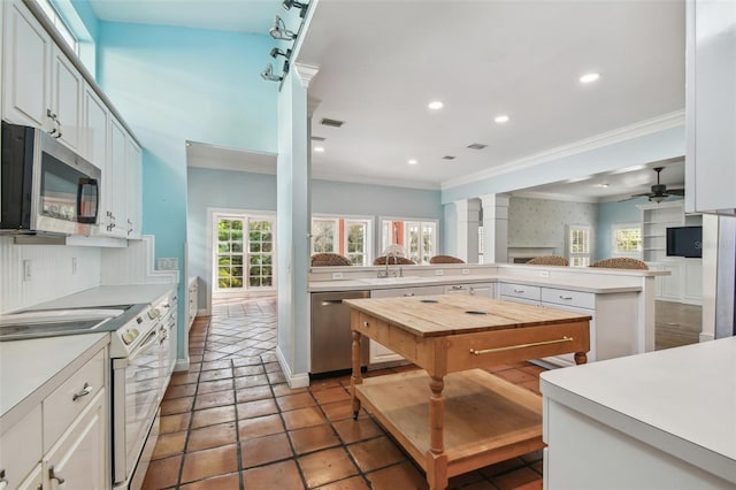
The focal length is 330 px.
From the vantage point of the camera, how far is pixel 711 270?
391 centimetres

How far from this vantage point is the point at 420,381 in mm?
2414

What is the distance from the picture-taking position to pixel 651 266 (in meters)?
8.02

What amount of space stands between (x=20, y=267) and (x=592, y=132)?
5.69 m

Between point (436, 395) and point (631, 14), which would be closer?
point (436, 395)

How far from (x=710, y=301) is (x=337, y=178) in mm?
6075

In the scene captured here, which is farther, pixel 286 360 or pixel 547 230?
pixel 547 230

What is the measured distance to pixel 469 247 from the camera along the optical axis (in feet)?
23.5

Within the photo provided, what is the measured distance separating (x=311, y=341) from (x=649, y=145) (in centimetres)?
456

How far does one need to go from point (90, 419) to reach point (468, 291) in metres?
3.32

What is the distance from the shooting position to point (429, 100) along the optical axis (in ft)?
11.5

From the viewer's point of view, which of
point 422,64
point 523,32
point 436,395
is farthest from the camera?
point 422,64

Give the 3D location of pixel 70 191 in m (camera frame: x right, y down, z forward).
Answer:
(-1.46, -0.26, 1.63)

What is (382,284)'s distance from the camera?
10.5 ft

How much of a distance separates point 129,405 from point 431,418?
1369mm

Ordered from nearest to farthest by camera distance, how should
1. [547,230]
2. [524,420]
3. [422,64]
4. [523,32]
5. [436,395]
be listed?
[436,395] < [524,420] < [523,32] < [422,64] < [547,230]

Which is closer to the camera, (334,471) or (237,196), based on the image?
(334,471)

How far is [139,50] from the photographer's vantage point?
3307mm

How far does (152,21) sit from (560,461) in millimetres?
4532

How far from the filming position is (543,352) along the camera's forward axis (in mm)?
1676

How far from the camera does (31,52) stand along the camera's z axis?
1433 millimetres

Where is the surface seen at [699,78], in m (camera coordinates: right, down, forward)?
(0.64, -0.32, 0.64)

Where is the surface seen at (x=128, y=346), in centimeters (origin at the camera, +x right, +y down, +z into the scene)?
(-105, 45, 146)
